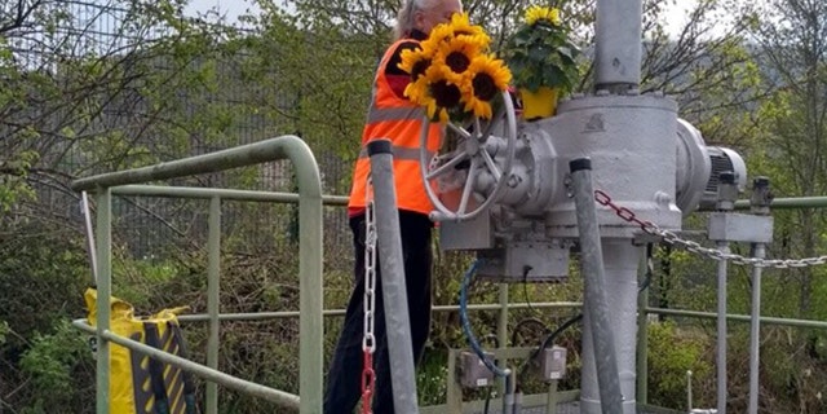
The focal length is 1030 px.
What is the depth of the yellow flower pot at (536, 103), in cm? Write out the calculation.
Edge pixels: (518, 93), (558, 93)
Physical size ≈ 10.6 cm
Size in pixels = 558 - 518 = 40 px
Depth = focal length · physical size / size in pixels = 1030 · 10.6 / 40 = 272.9 cm
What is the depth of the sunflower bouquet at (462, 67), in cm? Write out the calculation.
Edge pixels: (428, 33), (488, 119)
Physical size ≈ 25.7 cm
Size in pixels = √((488 - 428)² + (119 - 33)²) = 105 px
Depth = focal length · physical size / size in pixels = 1030 · 25.7 / 105 = 252.1 cm
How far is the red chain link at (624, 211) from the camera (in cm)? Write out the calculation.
Edge pixels: (594, 193), (654, 232)
Physical size ≈ 17.9 cm
Size in pixels = √((654 - 594)² + (232 - 193)²) = 72 px
Depth = focal length · physical size / size in pixels = 1030 · 17.9 / 72 = 256.1 cm
